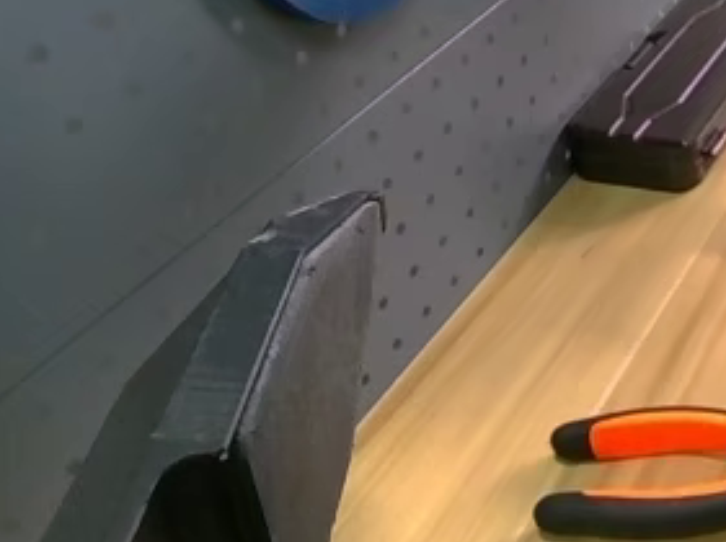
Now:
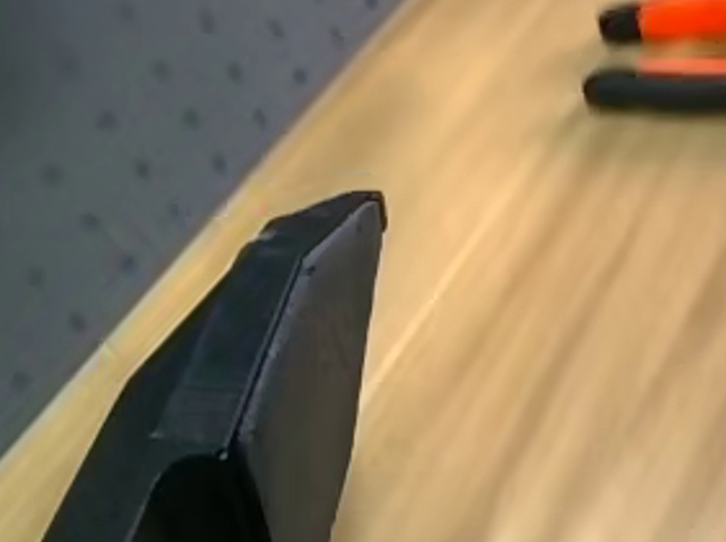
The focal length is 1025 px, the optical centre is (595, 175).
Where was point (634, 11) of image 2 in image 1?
[586, 430]
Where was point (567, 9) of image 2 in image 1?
[524, 421]
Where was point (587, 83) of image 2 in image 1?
[539, 508]
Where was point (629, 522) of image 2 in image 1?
out of view
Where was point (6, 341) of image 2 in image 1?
out of view
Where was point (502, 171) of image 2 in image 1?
out of view
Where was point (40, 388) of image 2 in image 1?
out of view
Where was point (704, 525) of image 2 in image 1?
out of view
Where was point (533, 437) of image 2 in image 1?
out of view
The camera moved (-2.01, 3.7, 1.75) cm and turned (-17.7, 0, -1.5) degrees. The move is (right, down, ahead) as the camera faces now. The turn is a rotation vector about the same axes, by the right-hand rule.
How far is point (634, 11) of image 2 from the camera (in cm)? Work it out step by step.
Match in image 1: (586, 430)
Lens distortion: small
Without the rotation = (586, 430) rotated by (17.7, 0, 1.5) degrees = (584, 108)
Parallax in y = 108 − 11 = 97 px
Pixels from centre = 108 − 175 = -67 px
Depth = (focal length × move down − pixels from centre × move ahead) ÷ parallax = (1025 × 3.7 − (-67) × 1.75) ÷ 97 = (3792.5 − (-117.25)) ÷ 97 = 3909.75 ÷ 97 = 40.3 cm
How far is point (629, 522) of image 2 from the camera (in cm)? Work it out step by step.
Match in image 1: out of view, so can't triangulate
Estimated depth ≈ 27.7 cm
